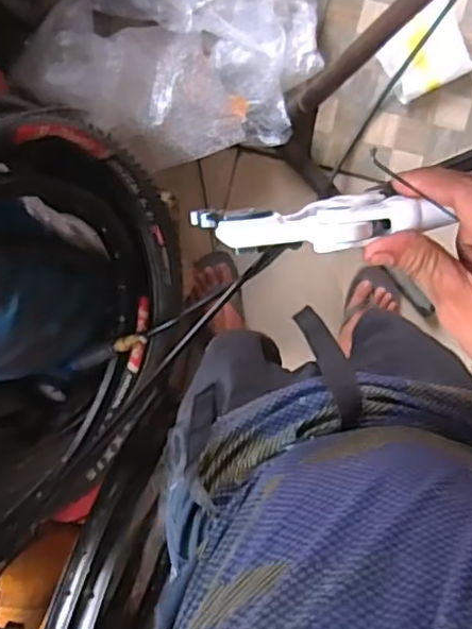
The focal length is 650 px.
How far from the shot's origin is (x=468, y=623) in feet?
0.773

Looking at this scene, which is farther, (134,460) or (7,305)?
(134,460)

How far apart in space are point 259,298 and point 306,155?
331 mm

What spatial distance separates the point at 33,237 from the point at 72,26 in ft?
1.914

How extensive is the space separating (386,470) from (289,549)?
0.265ft

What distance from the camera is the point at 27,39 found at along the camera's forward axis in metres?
1.159

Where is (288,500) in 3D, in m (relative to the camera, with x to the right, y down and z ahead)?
(0.030, 0.108, 0.375)

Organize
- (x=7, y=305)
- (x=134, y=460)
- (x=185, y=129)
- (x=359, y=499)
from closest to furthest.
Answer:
(x=359, y=499) < (x=7, y=305) < (x=134, y=460) < (x=185, y=129)

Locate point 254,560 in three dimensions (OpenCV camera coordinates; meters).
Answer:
(0.010, 0.128, 0.336)

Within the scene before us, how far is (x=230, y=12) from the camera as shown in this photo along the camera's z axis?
3.858 feet

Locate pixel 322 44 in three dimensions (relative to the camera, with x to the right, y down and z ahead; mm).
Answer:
(172, -537, 1305)

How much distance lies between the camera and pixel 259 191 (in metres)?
1.319

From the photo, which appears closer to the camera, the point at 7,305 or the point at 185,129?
the point at 7,305

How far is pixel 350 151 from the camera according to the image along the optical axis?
4.290 ft

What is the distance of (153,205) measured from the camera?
88.0cm

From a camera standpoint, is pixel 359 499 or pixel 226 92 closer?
pixel 359 499

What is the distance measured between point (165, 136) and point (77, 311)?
410 mm

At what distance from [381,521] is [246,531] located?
0.086 m

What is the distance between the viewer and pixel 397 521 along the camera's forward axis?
12.72 inches

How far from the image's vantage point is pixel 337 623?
261 millimetres

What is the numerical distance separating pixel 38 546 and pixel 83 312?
0.457 m

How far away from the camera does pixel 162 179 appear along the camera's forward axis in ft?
4.283

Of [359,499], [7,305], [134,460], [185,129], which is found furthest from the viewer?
[185,129]
